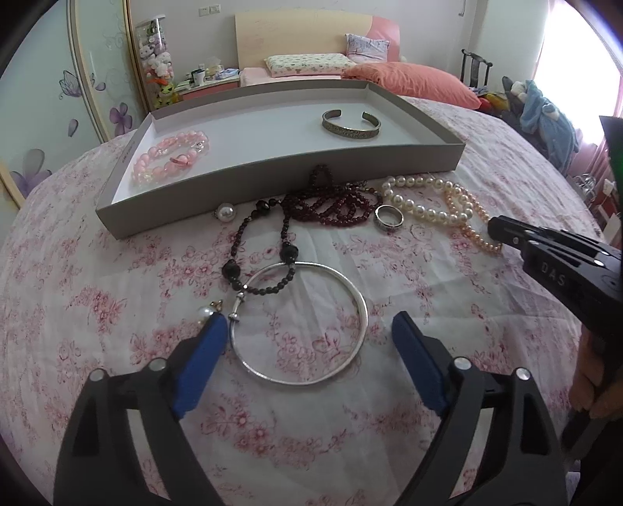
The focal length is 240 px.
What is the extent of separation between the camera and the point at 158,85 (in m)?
1.25

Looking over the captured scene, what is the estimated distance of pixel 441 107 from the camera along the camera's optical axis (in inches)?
13.78

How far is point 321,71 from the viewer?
1329mm

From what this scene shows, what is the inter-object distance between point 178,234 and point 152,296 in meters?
0.05

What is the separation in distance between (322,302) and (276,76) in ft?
5.66

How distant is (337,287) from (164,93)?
208.9 centimetres

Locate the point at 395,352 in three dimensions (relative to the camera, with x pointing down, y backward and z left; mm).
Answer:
(51, -110, -44)

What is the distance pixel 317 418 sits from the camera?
9.2 cm

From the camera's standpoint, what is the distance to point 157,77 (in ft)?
3.87

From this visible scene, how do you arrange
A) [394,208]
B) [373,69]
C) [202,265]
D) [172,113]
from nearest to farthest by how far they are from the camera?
[202,265] < [394,208] < [172,113] < [373,69]

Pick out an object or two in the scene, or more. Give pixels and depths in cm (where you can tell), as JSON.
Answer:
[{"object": "grey tray", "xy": [280, 183], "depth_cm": 16.1}, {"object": "floral bedspread", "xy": [117, 273], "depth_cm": 13.1}, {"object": "small pearl earring", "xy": [206, 311]}, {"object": "dark bead strand", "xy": [269, 249]}, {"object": "bronze cuff", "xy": [351, 125]}, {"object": "pink bead bracelet", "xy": [171, 156]}]

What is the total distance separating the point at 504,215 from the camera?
17.7 centimetres

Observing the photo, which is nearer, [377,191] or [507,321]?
[507,321]

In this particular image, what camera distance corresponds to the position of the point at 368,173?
0.582 feet

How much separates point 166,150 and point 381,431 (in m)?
0.30

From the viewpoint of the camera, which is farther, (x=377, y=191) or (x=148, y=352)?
(x=377, y=191)

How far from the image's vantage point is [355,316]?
0.401 ft

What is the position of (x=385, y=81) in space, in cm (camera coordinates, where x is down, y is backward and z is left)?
(-79.8, -85.5, -34.8)
